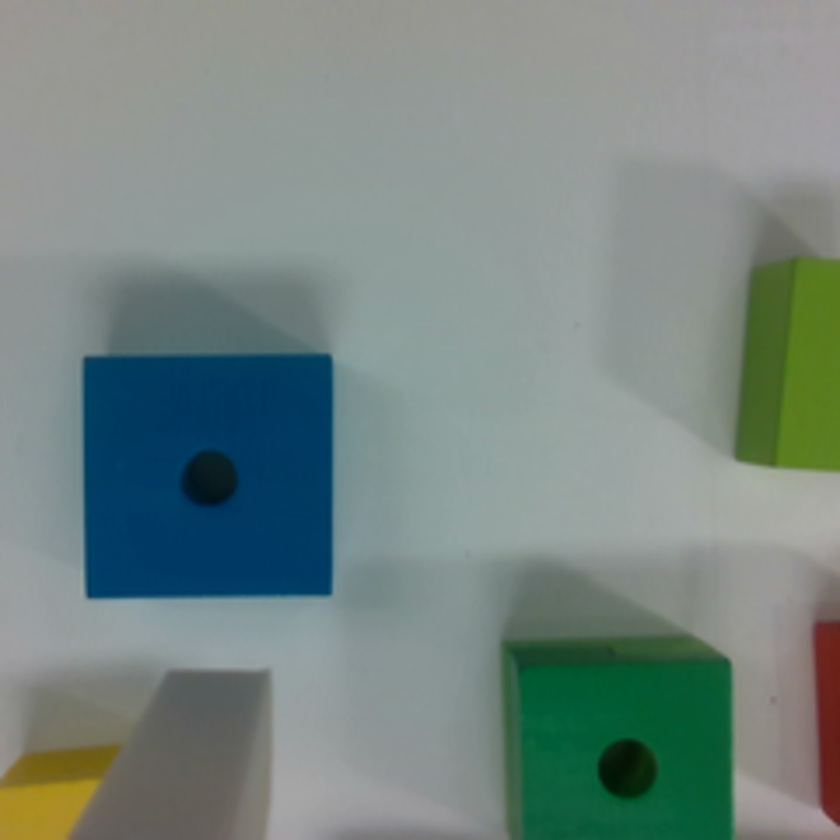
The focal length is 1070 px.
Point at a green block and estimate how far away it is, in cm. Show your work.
Location: (813, 330)
Endpoints: (804, 468), (823, 259)
Apparent size = √((823 − 804)² + (468 − 259)²) = 210 px
Real size ≈ 5.8 cm
Depth = focal length × real size ÷ apparent size = 1070 × 5.8 ÷ 210 = 29.6 cm
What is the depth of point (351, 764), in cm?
33.4
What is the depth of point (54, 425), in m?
0.33
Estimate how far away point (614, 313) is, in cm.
32.8
